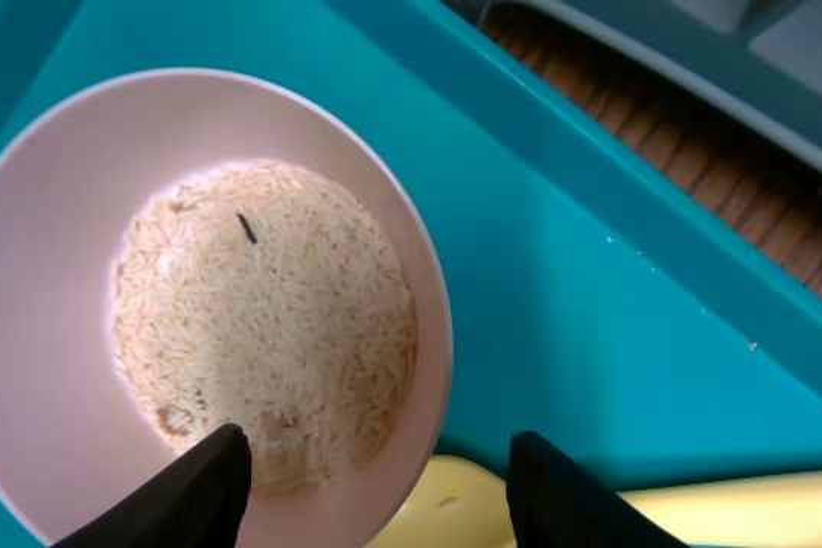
Query: If the teal tray at (617, 299) is the target, which direction of camera turn would worsen the aim, right or left?
Result: left
Query: Going by the picture, should the teal tray at (617, 299) be shifted left or right to make it more off-centre?
Result: right
Query: Which side edge, left or right, would the bowl at (66, 446) leave the frame through if it took the shortest horizontal path out?
Result: left
